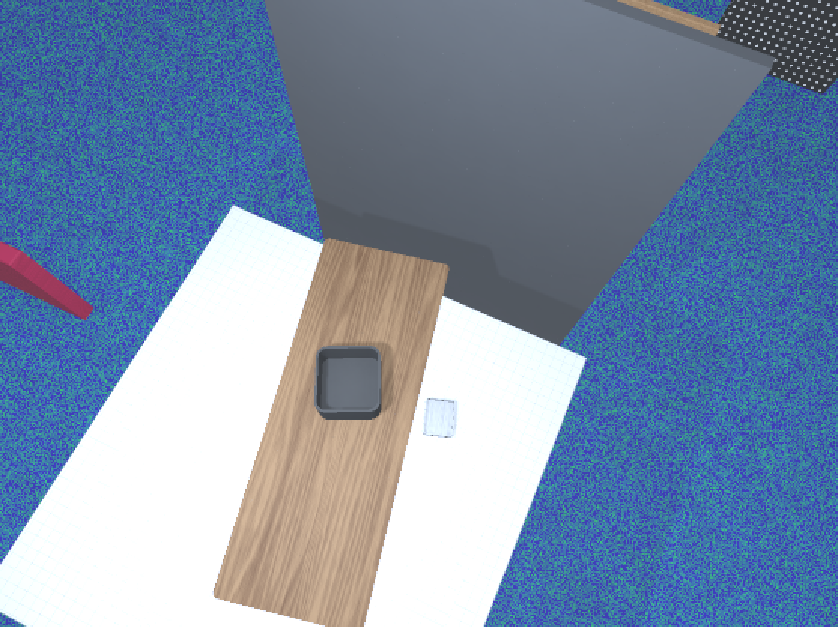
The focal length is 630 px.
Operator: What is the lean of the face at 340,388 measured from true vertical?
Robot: 90°
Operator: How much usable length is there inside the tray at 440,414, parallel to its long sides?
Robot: 0.06 metres
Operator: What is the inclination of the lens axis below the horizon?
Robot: 69°
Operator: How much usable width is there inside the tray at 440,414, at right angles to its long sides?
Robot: 0.05 metres
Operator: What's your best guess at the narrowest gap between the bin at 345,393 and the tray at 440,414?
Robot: 0.08 metres
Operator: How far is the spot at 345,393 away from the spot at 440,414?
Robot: 0.18 metres
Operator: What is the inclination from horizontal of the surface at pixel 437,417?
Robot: 0°
